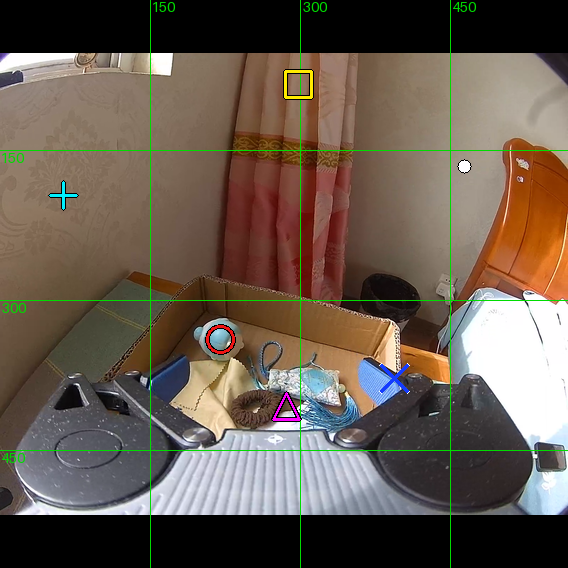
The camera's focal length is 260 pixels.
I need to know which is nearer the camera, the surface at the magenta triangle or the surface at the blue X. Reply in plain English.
The surface at the blue X sits closer.

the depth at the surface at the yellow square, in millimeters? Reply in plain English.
Maybe 490 mm.

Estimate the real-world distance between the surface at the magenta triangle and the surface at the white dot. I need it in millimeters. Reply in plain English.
approx 1064 mm

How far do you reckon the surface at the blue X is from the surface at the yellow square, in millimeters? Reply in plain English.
That's roughly 677 mm.

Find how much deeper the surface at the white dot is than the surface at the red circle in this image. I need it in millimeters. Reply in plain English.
About 464 mm further away.

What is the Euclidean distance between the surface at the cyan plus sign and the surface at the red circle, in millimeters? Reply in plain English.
They're about 292 mm apart.

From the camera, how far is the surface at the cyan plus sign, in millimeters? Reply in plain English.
I'd say 251 mm.

